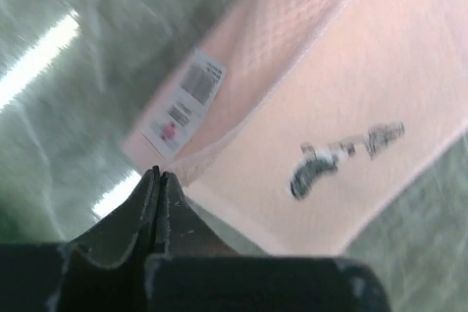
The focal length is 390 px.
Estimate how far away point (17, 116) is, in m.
0.207
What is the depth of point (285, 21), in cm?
20.3
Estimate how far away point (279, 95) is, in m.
0.230
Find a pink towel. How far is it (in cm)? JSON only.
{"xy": [354, 46], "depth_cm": 22.9}
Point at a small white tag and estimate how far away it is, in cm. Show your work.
Position in the image: (174, 125)
Endpoints: (157, 149), (215, 61)
Size in the image = √((215 − 157)² + (149 − 61)²) = 105 px
Actual size ≈ 5.7 cm
Depth = focal length × actual size ÷ size in the image = 390 × 5.7 ÷ 105 = 21.2 cm
